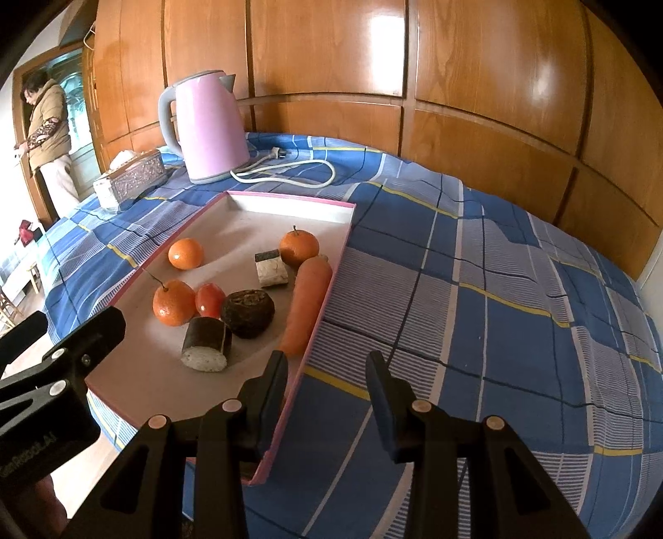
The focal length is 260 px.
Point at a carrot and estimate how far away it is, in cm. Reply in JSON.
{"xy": [314, 275], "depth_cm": 20.2}
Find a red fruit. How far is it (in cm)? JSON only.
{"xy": [210, 296], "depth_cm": 18.7}
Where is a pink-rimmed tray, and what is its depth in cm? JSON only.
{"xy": [141, 380], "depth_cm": 15.2}
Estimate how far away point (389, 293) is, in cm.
23.1
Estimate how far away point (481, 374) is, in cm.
16.7
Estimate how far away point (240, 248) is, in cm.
27.1
